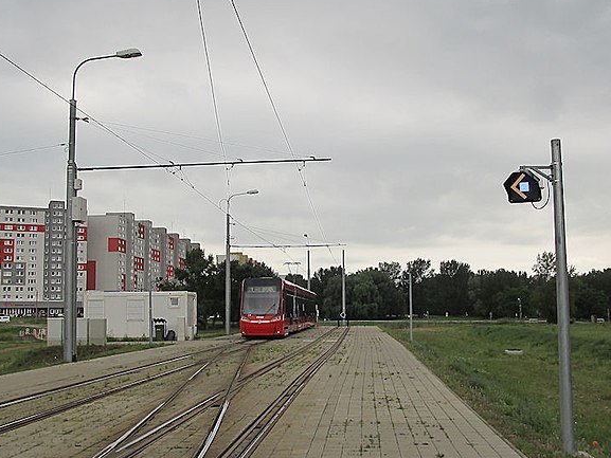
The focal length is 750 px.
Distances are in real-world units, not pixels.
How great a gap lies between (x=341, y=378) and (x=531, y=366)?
50.9ft

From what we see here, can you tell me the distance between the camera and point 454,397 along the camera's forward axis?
14933 mm

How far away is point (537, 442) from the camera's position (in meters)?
9.61

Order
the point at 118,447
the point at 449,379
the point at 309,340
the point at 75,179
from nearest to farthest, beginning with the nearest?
the point at 118,447, the point at 449,379, the point at 75,179, the point at 309,340

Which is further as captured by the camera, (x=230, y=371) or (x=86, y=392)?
(x=230, y=371)

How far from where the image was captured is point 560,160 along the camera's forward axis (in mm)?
9010

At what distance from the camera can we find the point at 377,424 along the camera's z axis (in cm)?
1114

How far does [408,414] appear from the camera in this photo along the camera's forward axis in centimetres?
1232

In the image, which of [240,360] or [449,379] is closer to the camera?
[449,379]

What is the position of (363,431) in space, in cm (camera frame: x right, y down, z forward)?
(83, 289, 1054)

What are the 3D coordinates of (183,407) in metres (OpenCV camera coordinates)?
(-2.14, 3.14, 13.06)

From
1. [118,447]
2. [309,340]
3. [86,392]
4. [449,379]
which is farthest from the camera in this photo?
[309,340]

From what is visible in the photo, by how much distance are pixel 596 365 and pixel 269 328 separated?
1610 centimetres

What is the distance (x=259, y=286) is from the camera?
38.8m

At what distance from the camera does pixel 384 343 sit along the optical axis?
3899 centimetres

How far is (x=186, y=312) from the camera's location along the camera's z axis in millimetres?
48217

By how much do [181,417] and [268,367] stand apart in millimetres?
10143

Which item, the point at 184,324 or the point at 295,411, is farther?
the point at 184,324

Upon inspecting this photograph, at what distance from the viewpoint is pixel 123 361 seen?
2522 centimetres

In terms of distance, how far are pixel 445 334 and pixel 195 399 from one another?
4806 cm

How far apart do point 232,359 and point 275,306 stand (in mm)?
13385

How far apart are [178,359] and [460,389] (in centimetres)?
1245

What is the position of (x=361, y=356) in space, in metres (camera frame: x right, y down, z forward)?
(2.10, 4.81, 27.79)
